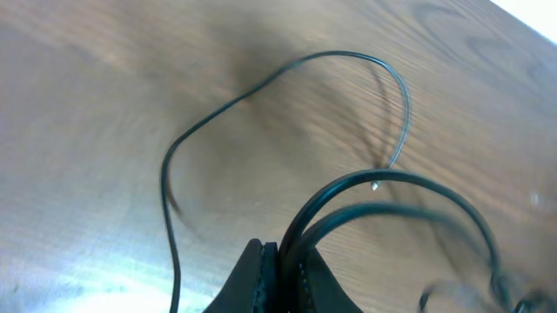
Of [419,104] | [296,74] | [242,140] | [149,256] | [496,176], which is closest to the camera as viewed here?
[149,256]

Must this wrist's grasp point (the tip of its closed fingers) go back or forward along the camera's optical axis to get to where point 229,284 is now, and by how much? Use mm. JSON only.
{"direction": "back", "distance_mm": 32}

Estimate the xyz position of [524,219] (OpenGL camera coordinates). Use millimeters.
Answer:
(351, -91, -403)

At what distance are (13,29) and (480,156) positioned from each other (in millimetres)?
543

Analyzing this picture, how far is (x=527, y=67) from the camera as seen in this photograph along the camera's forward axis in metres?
0.467

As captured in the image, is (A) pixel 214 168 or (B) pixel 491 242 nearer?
(A) pixel 214 168

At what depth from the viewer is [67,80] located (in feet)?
0.801

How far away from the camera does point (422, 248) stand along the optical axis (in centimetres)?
33.7

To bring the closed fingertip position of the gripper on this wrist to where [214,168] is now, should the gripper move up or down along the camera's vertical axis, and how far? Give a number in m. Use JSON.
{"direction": "up", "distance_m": 0.023}

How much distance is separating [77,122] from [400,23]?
0.401m

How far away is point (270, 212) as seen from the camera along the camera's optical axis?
283 mm

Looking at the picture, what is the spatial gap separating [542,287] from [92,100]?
1.960ft

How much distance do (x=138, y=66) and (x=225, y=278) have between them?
0.705 ft

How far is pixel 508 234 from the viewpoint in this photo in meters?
0.388

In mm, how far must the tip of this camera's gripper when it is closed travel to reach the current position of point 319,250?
213

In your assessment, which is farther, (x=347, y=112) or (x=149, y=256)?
(x=347, y=112)

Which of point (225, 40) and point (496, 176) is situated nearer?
point (225, 40)

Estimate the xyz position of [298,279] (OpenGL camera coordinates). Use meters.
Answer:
(0.005, -0.031, -0.070)

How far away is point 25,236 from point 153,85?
15.9 centimetres

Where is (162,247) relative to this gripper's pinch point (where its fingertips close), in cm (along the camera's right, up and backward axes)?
(-10.3, -4.6, -15.1)

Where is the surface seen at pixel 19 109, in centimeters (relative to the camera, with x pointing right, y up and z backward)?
(-21.4, 3.8, -22.9)

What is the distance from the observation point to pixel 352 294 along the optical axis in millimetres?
298

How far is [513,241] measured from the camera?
0.388 metres

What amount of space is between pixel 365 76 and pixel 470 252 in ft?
0.862

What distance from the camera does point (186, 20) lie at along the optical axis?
28.8cm

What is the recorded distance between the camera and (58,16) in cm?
25.0

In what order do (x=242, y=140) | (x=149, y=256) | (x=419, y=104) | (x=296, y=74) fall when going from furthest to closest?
(x=419, y=104), (x=296, y=74), (x=242, y=140), (x=149, y=256)
